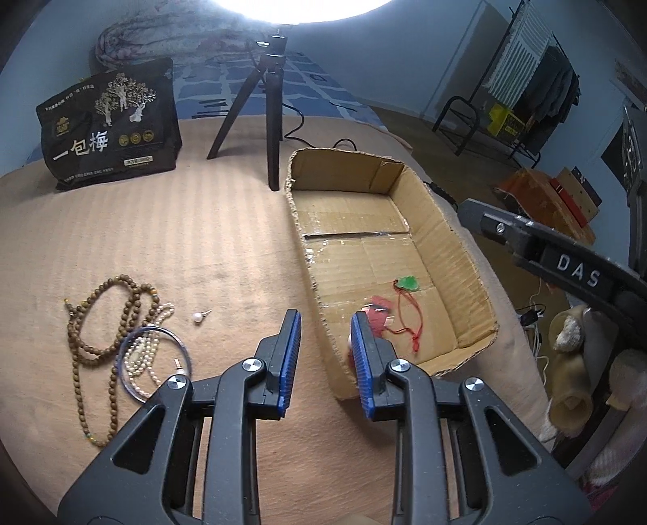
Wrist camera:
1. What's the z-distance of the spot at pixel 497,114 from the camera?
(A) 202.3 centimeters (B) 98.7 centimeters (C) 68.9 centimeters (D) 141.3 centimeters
D
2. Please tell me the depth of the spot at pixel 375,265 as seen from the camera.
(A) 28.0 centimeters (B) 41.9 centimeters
A
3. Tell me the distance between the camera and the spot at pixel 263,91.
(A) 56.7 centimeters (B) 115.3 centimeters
A
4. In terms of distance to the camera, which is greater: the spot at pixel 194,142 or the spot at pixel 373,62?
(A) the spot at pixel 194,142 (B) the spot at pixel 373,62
B
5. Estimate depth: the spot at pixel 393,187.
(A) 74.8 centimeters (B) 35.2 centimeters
B
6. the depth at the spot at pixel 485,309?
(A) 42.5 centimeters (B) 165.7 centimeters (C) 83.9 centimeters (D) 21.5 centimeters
D
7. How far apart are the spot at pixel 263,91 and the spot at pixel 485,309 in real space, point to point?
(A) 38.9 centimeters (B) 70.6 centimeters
B
